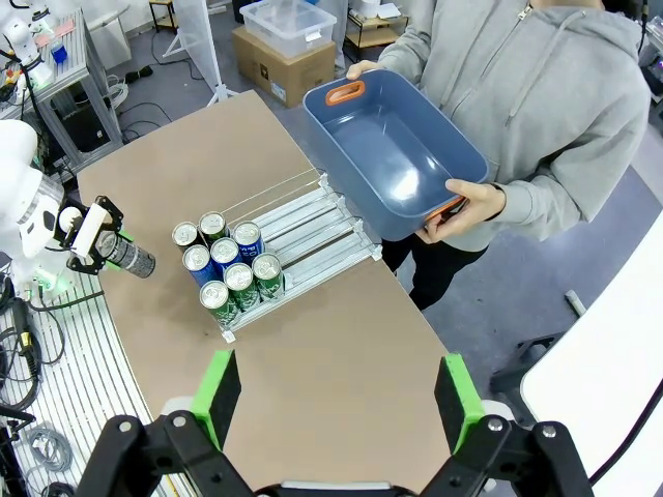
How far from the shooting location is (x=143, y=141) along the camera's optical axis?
949 mm

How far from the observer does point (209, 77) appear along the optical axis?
209.0 centimetres

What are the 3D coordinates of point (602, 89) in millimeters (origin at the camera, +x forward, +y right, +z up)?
(403, 402, 249)

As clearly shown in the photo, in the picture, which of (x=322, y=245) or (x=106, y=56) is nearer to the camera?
(x=322, y=245)

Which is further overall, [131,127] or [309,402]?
[131,127]

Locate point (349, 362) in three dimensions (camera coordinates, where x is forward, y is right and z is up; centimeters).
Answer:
(72.3, 3.9, -20.8)

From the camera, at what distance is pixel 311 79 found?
211.1 cm

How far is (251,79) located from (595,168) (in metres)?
2.30

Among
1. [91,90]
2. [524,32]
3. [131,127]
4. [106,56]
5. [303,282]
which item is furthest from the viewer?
[106,56]

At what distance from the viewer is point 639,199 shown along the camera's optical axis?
84.07 inches

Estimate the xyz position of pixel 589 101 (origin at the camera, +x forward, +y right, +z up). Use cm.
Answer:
(42.7, 39.1, 23.5)

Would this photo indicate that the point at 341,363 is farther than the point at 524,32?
Yes

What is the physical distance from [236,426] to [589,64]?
870 mm

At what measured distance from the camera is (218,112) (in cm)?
100.2

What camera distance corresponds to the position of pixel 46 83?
4.128ft

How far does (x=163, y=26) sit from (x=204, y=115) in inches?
101.49

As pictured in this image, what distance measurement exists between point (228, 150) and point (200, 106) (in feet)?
5.16

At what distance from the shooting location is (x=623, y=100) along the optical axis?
39.4cm

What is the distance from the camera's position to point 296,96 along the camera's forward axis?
2.15 metres

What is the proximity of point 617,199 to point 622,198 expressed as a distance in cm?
6.5

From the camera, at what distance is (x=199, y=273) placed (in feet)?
2.15

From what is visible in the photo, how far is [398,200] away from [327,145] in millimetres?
151

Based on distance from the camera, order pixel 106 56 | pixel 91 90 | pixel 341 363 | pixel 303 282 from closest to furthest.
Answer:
1. pixel 341 363
2. pixel 303 282
3. pixel 91 90
4. pixel 106 56
